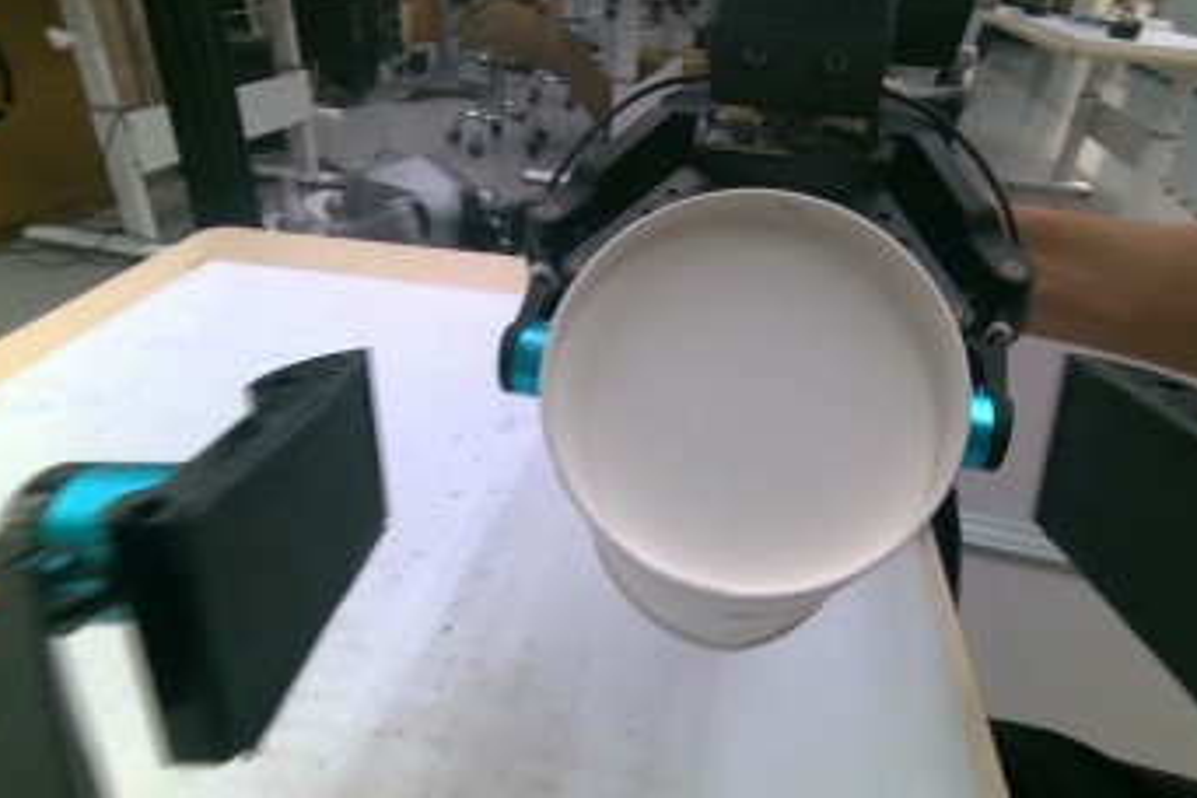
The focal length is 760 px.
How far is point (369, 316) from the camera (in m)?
0.520
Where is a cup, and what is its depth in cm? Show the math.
Position in the image: (757, 369)
Edge pixels: (623, 231), (873, 564)
Apparent size = sqrt((873 - 623)^2 + (564 - 231)^2) = 416 px
Actual size: about 6.8 cm
Depth = focal length * actual size / apparent size = 760 * 6.8 / 416 = 12.4 cm
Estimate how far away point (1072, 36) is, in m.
2.333
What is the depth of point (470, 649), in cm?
29.2
